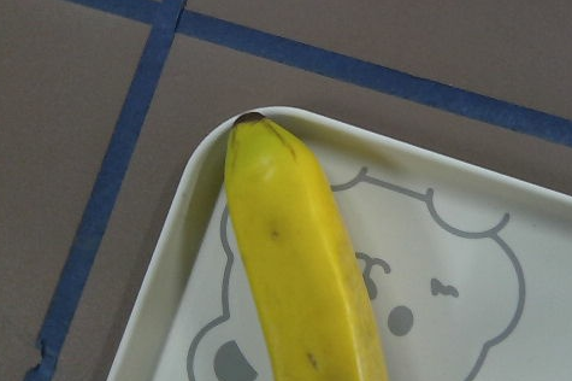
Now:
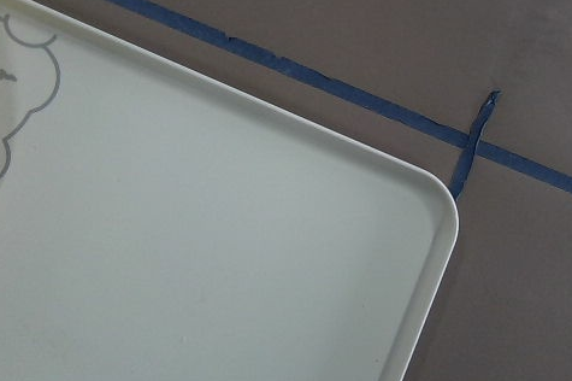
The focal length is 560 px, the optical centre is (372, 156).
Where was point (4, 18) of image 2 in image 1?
[425, 195]
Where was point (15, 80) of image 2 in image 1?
[456, 294]
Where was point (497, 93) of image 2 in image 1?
out of view
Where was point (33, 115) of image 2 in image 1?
[492, 349]
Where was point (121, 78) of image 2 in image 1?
out of view
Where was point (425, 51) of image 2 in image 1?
out of view
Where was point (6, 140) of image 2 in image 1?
out of view
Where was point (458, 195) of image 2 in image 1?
out of view
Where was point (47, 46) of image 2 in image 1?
[497, 233]
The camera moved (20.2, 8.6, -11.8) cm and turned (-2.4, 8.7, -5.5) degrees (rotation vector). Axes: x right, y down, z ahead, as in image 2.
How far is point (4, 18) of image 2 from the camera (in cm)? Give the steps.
In image 1: (425, 195)
Lens distortion: small
Without the rotation = (425, 195) rotated by (2.4, -8.7, 5.5) degrees = (337, 172)
Parallax in x = 337 - 4 = 333 px
Pixels from centre = 337 - 372 = -35 px
Depth = (focal length * move right - pixels from centre * move ahead) / parallax = (560 * 20.2 - (-35) * (-11.8)) / 333 = (11312 - 413) / 333 = 10899 / 333 = 32.7 cm
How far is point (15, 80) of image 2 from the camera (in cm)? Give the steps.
In image 1: (456, 294)
Lens distortion: small
Without the rotation = (456, 294) rotated by (2.4, -8.7, 5.5) degrees = (358, 271)
Parallax in x = 358 - 15 = 343 px
Pixels from centre = 358 - 372 = -14 px
Depth = (focal length * move right - pixels from centre * move ahead) / parallax = (560 * 20.2 - (-14) * (-11.8)) / 343 = (11312 - 165.2) / 343 = 11146.8 / 343 = 32.5 cm
